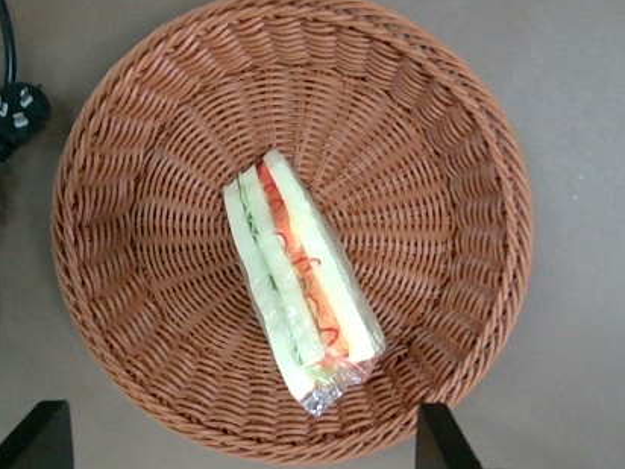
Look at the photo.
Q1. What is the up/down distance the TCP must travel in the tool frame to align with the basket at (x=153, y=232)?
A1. 6 millimetres up

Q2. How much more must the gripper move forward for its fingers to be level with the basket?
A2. 246 millimetres

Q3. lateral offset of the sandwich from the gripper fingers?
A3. 15 millimetres right

